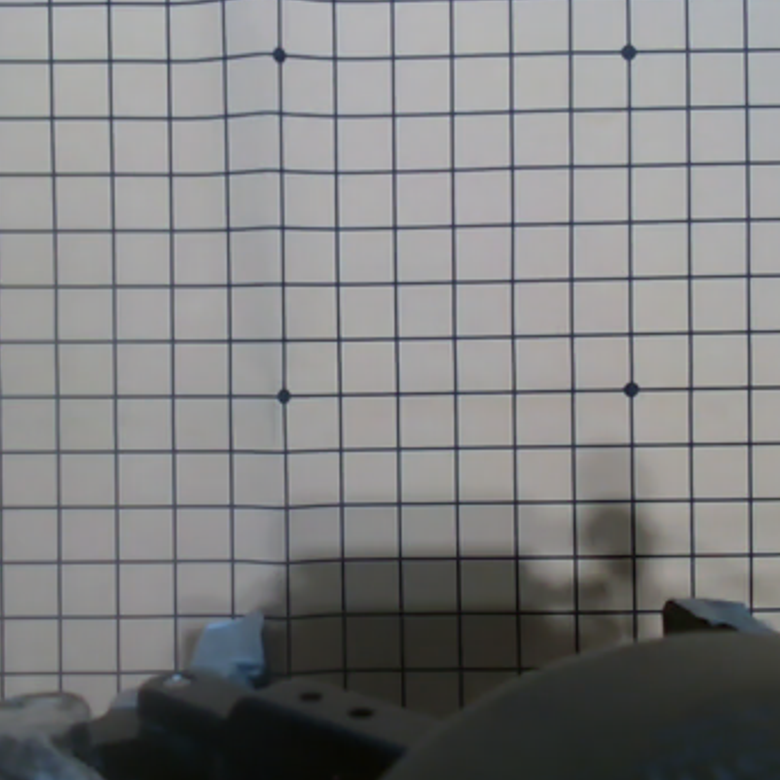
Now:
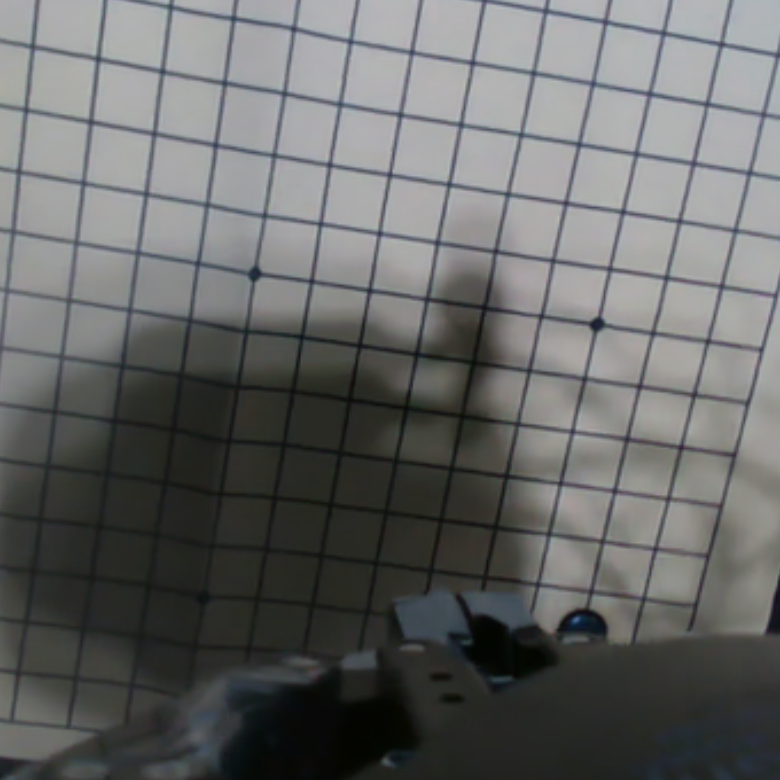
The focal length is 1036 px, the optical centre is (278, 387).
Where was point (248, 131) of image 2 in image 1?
[257, 268]
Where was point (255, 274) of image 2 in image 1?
[285, 396]
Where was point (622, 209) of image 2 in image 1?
[629, 276]
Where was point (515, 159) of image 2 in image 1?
[512, 248]
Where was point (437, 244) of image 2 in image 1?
[454, 339]
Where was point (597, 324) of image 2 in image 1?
[631, 390]
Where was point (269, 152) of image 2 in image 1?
[278, 282]
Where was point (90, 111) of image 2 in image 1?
[112, 276]
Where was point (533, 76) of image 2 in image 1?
[512, 170]
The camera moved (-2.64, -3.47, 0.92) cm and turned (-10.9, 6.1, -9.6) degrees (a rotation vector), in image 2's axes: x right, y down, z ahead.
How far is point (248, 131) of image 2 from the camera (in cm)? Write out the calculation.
Same point in image 1: (257, 268)
Lens distortion: small
With the camera's turn undone = (257, 268) rotated by (10.9, -6.1, 9.6) degrees = (181, 49)
Parallax in y = 49 - 131 = -82 px
Pixels from centre = 49 - 387 = -338 px
Depth = (focal length * move down - pixels from centre * move ahead) / parallax = (1036 * (-3.47) - (-338) * 0.92) / (-82) = (-3594.92 - (-310.96)) / (-82) = -3283.96 / (-82) = 40.0 cm
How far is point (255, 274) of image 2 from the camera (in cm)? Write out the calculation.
Same point in image 1: (285, 396)
Lens distortion: small
With the camera's turn undone = (285, 396) rotated by (10.9, -6.1, 9.6) degrees = (189, 189)
Parallax in y = 189 - 274 = -85 px
Pixels from centre = 189 - 387 = -198 px
Depth = (focal length * move down - pixels from centre * move ahead) / parallax = (1036 * (-3.47) - (-198) * 0.92) / (-85) = (-3594.92 - (-182.16)) / (-85) = -3412.76 / (-85) = 40.2 cm
